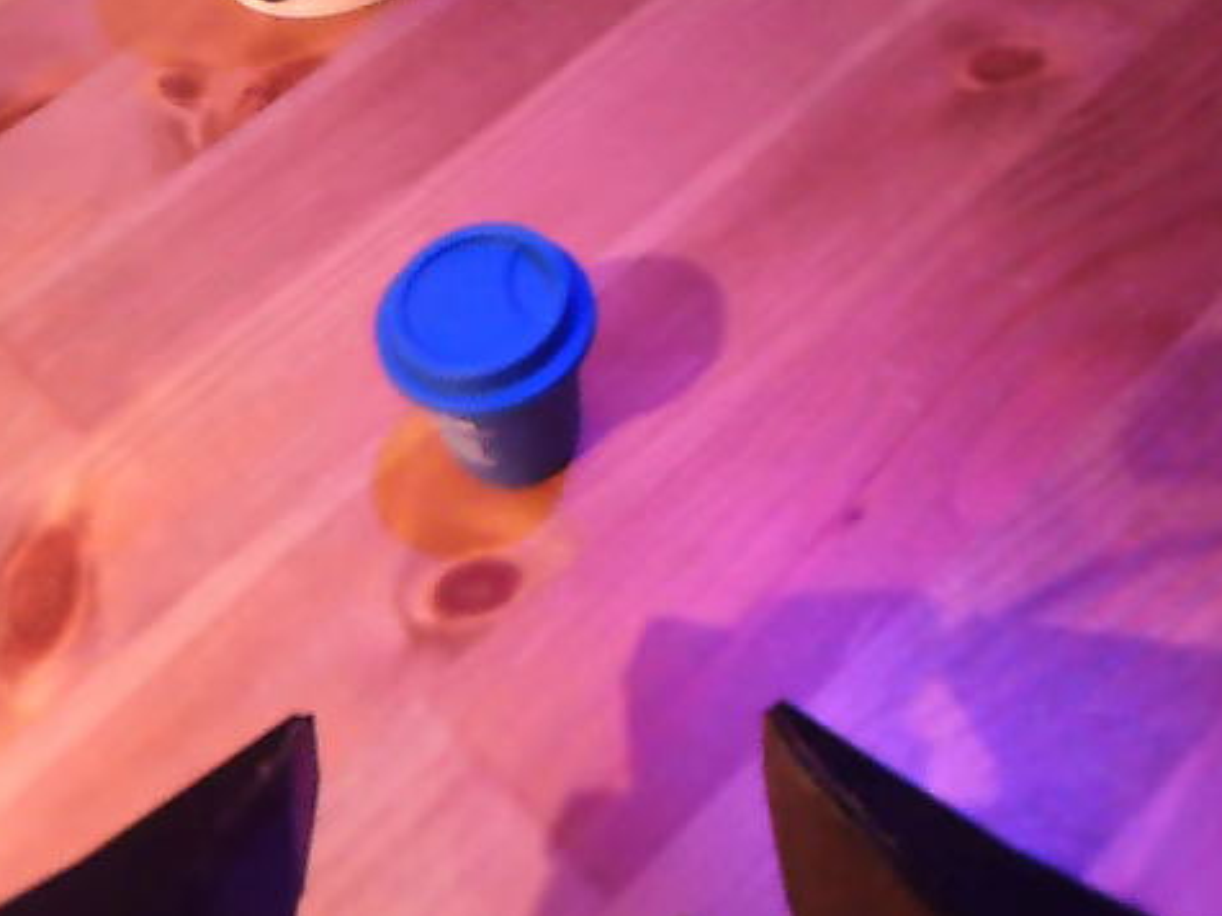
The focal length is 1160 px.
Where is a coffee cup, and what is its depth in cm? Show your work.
Location: (490, 312)
Edge pixels: (432, 410), (588, 279)
Apparent size = sqrt((588 - 432)^2 + (410 - 279)^2) = 204 px
Actual size: about 3.3 cm
Depth = focal length * actual size / apparent size = 1160 * 3.3 / 204 = 18.8 cm
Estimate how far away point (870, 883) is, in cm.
9.5
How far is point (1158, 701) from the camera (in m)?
0.181
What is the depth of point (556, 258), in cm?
18.2
